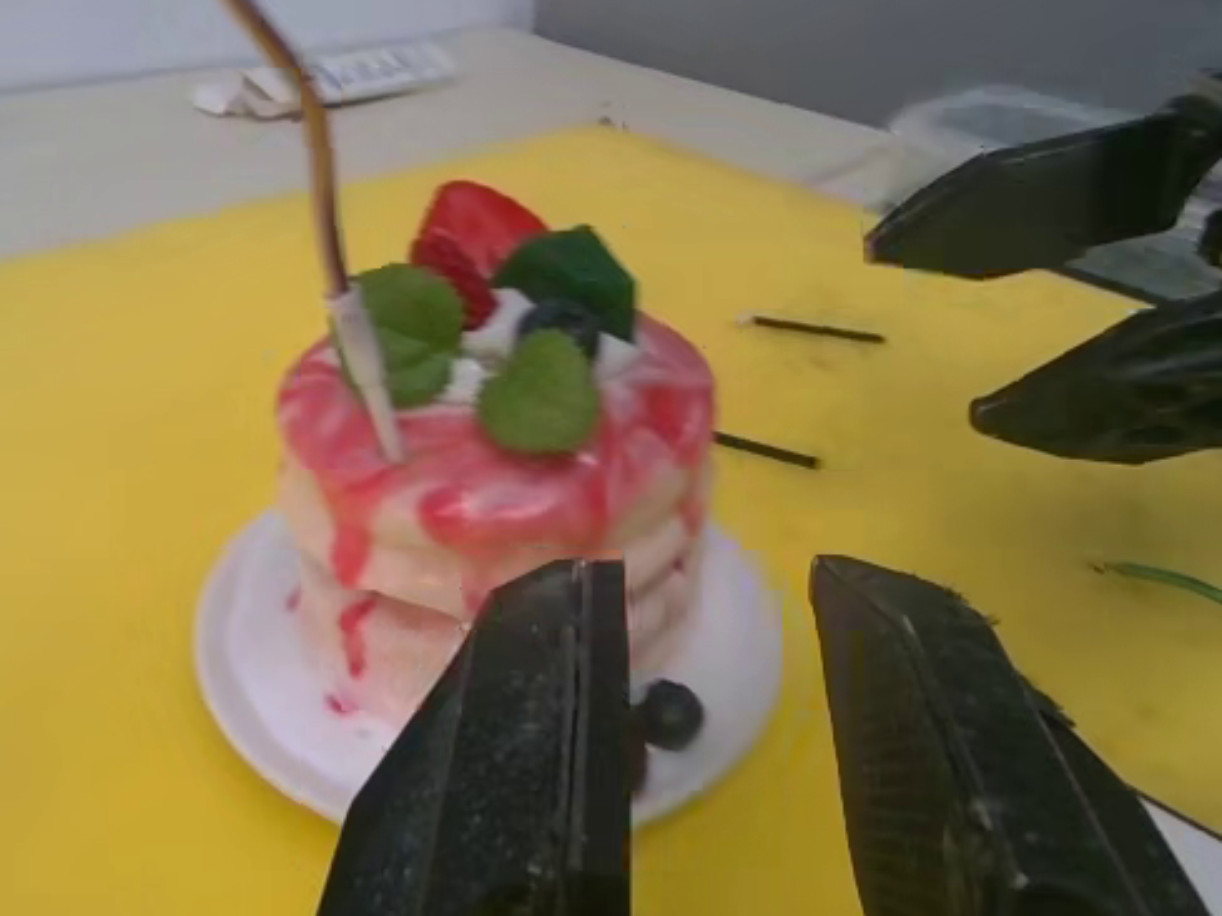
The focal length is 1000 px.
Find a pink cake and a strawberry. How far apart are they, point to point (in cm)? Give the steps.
Pink cake: pixel (412, 540), depth ≈ 15.9 cm
Strawberry: pixel (435, 252), depth ≈ 16.8 cm
Offset in the image plane ≈ 4.9 cm
Depth offset = 16.8 - 15.9 = 0.9 cm
Straight-line distance = √(offset in the image plane² + depth offset²) = √(4.9² + 0.9²) = 5.0 cm
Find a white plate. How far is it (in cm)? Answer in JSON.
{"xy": [317, 754], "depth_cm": 17.3}
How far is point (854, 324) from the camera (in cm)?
36.9
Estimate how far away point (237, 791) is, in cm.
17.9
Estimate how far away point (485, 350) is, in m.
0.161
